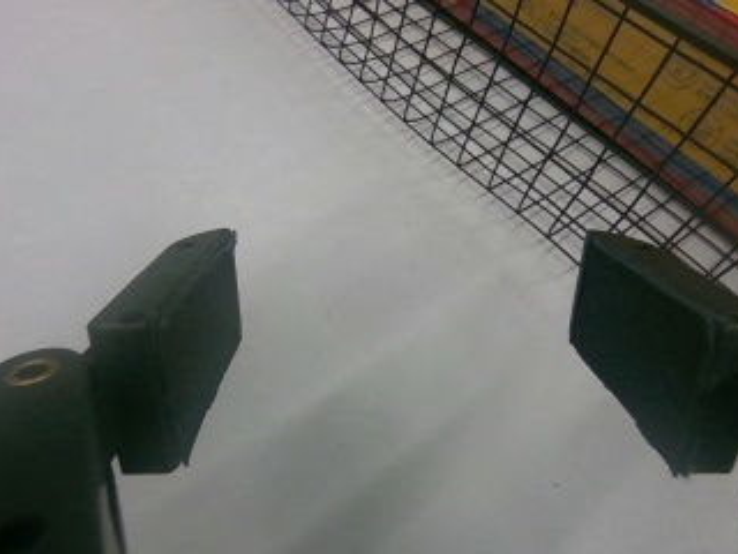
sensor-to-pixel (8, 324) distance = 135 mm
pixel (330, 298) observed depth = 146 mm
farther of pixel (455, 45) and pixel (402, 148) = Pixel (455, 45)
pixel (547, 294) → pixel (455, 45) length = 125 mm
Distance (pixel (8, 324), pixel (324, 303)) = 85 mm
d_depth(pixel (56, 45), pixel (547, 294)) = 50 mm
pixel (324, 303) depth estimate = 145 mm
